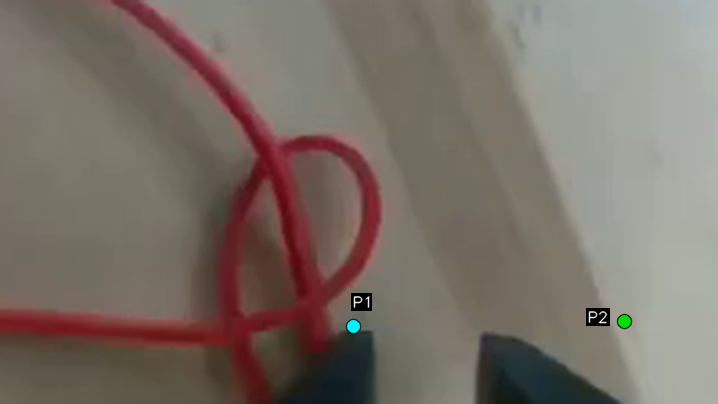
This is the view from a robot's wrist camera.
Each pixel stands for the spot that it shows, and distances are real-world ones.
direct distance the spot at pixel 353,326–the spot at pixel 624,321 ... 39 millimetres
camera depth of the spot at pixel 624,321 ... 119 millimetres
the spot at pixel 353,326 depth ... 105 millimetres
